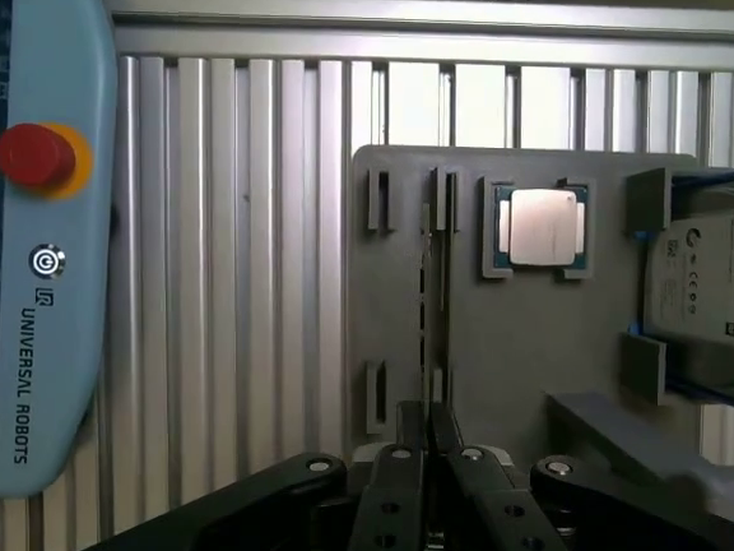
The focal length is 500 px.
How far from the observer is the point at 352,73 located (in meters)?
0.29

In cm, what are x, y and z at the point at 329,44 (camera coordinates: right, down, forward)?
(-2.2, -13.6, 29.4)

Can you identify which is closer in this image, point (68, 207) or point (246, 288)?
point (68, 207)

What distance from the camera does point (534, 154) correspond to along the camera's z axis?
29.1 cm

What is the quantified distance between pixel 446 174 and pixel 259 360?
0.497 feet

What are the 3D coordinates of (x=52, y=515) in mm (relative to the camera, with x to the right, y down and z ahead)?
(-183, 140, 295)

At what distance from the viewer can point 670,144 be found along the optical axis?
0.987 ft

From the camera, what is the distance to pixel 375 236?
291 millimetres

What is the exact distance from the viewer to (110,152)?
25.6cm

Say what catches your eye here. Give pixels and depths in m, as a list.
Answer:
- ram (430, 288): 0.290 m

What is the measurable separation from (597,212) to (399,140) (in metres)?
0.12

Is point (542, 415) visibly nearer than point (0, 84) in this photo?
No

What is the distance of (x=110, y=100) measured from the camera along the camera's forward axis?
9.98 inches

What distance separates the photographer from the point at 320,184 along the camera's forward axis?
0.30 metres

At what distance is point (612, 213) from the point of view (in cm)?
29.2

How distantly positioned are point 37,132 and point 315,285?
15.5cm

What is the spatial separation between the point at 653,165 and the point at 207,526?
0.31 m
